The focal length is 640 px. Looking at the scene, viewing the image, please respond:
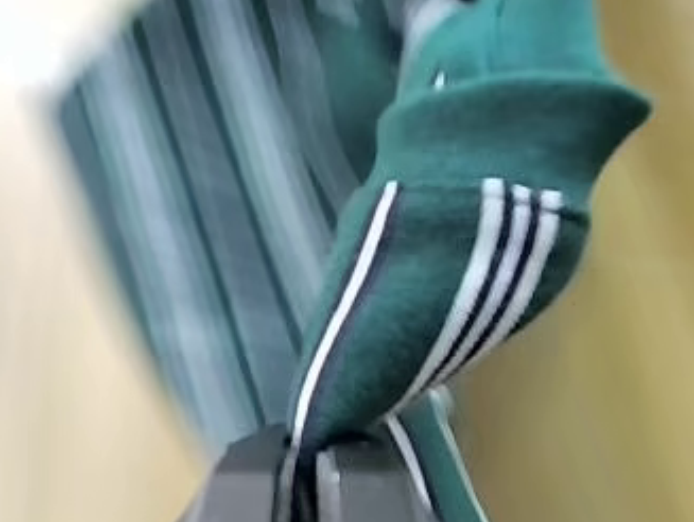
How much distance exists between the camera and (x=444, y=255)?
91 mm

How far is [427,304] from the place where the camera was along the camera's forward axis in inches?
3.56

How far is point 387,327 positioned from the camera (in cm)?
9.0

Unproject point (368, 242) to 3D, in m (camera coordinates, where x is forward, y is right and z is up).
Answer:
(0.095, 0.003, 0.002)

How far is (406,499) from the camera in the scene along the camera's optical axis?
70 millimetres

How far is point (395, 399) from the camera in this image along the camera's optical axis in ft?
0.293

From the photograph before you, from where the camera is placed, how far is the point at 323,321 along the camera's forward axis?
0.095m

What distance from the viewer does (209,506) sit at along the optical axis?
0.068m

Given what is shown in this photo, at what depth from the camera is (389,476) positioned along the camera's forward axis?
75 millimetres

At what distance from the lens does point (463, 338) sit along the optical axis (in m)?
0.092
